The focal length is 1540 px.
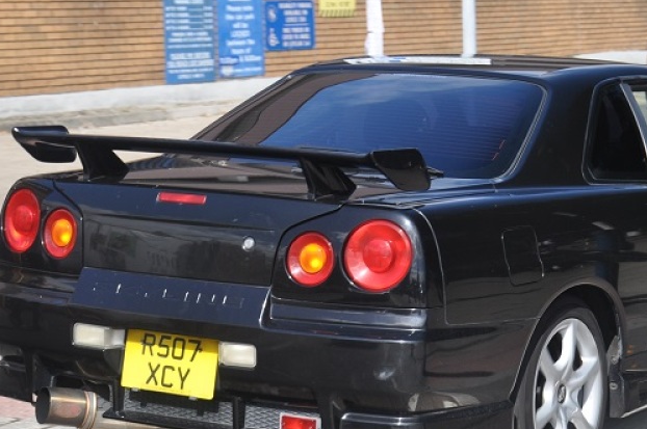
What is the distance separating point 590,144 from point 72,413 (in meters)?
2.13

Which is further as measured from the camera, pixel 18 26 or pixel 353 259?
pixel 18 26

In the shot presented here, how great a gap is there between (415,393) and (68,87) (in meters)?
15.8

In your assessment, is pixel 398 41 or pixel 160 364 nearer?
pixel 160 364

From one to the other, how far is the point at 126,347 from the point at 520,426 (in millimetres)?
1347

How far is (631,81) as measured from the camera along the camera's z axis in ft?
20.3

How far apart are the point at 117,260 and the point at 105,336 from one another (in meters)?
0.26

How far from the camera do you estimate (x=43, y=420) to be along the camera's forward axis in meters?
5.51

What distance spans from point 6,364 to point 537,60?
8.16ft

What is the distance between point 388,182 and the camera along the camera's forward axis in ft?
17.2

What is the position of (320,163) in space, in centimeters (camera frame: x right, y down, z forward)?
(-1, -16, 490)

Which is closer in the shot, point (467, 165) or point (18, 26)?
point (467, 165)

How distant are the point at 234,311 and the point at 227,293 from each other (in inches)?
3.0

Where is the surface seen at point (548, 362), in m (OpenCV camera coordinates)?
(0.78, 0.51, 5.30)

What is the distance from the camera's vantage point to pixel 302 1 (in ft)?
76.6

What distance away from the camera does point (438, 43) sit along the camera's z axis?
25741mm

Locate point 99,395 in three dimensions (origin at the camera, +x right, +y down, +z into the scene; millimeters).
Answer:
(-773, 624, 5398)

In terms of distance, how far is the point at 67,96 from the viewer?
19.9 meters

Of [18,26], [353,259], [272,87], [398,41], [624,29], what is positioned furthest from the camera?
[624,29]

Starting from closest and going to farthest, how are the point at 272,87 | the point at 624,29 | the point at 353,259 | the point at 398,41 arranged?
the point at 353,259
the point at 272,87
the point at 398,41
the point at 624,29

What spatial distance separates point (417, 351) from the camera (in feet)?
15.6

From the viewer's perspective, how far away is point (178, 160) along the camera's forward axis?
5.91m

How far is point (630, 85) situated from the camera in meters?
6.18
